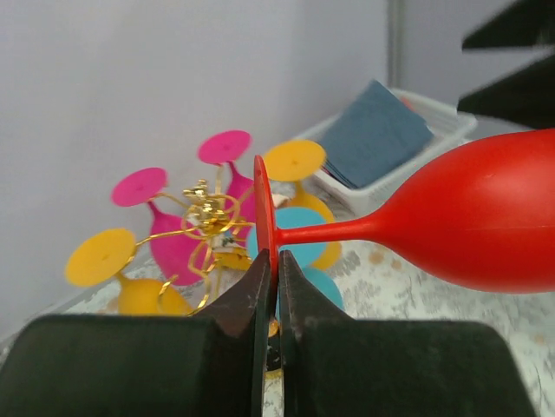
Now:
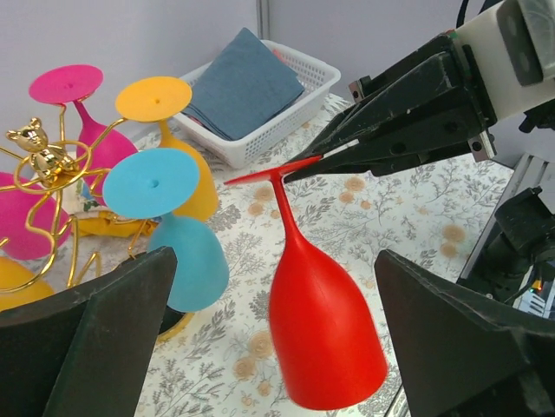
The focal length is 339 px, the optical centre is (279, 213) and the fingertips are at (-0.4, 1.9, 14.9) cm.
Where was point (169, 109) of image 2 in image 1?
[305, 169]
